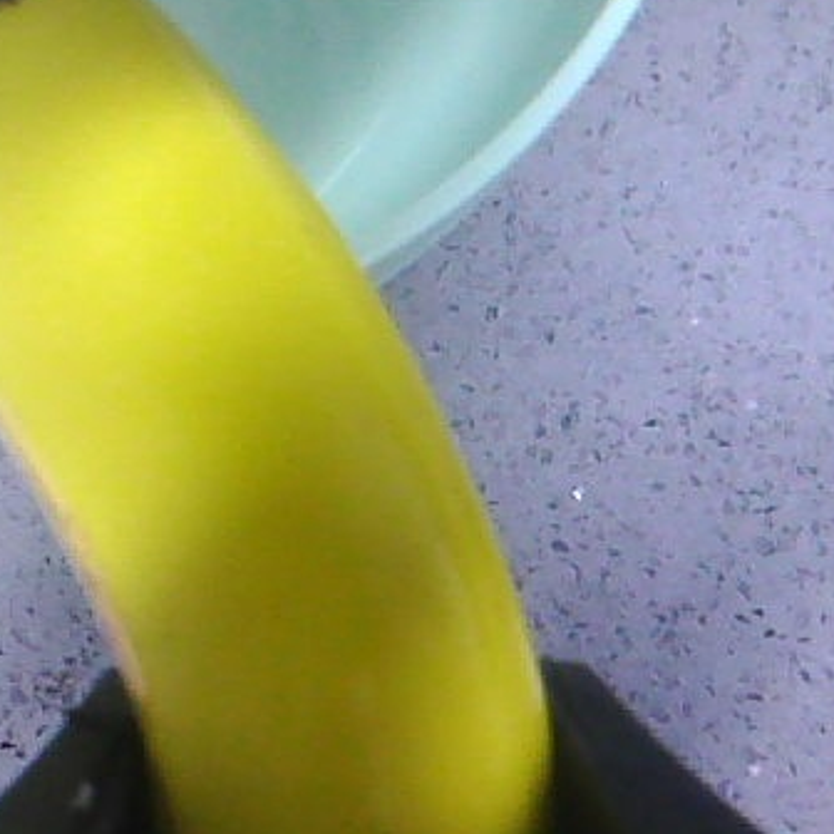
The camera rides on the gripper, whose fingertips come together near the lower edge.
Aiming the tool tip at the plate located at (403, 58) without moving forward requires 0.5in to the right and 2.5in up.
The along-axis distance from the fingertips to the plate located at (403, 58) works out to 5.5in.
